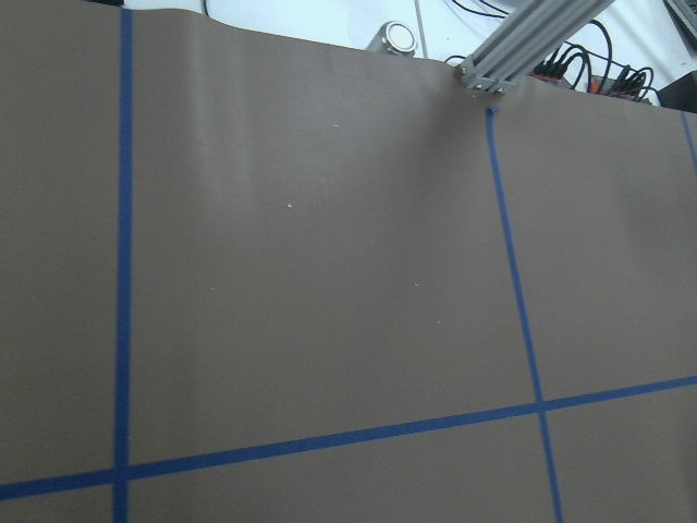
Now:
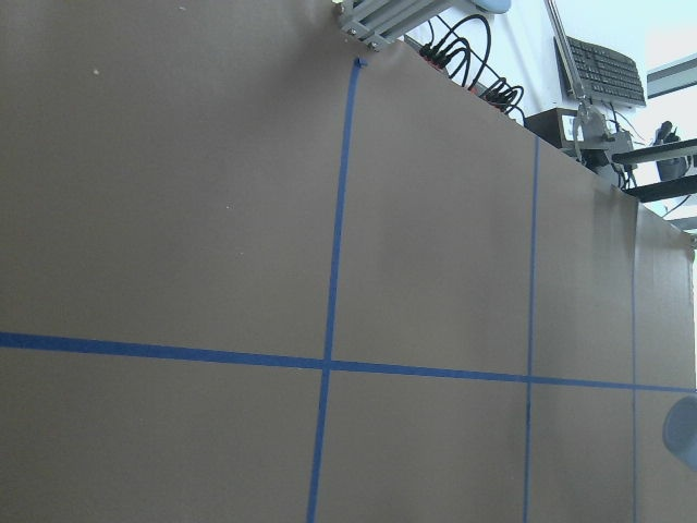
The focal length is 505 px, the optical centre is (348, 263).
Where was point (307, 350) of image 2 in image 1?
[519, 397]
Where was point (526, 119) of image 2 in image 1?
[660, 95]
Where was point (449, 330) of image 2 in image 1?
[650, 341]
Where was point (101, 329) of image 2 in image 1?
[349, 421]
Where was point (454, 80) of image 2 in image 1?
[578, 87]
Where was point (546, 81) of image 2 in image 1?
[667, 45]
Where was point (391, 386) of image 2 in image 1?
[608, 413]
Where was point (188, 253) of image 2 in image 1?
[397, 335]
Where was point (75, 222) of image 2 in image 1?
[307, 336]
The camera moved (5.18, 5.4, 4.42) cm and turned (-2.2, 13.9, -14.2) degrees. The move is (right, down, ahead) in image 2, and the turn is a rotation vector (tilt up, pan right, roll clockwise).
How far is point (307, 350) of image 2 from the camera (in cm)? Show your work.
Same point in image 1: (519, 397)
Lens distortion: small
Corrected for the turn = (519, 397) rotated by (2.2, -13.9, 14.2) degrees = (357, 393)
Disparity in x = 357 - 307 = 50 px
Pixels from centre = 357 - 348 = 9 px
Depth = (focal length * move right - pixels from centre * move ahead) / disparity = (505 * 5.18 - 9 * 4.42) / 50 = (2615.9 - 39.78) / 50 = 2576.12 / 50 = 51.5 cm
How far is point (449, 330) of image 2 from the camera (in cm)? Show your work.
Same point in image 1: (650, 341)
Lens distortion: small
Corrected for the turn = (650, 341) rotated by (2.2, -13.9, 14.2) degrees = (480, 365)
Disparity in y = 365 - 330 = 35 px
Pixels from centre = 365 - 263 = 102 px
Depth = (focal length * move down - pixels from centre * move ahead) / disparity = (505 * 5.4 - 102 * 4.42) / 35 = (2727 - 450.84) / 35 = 2276.16 / 35 = 65.0 cm
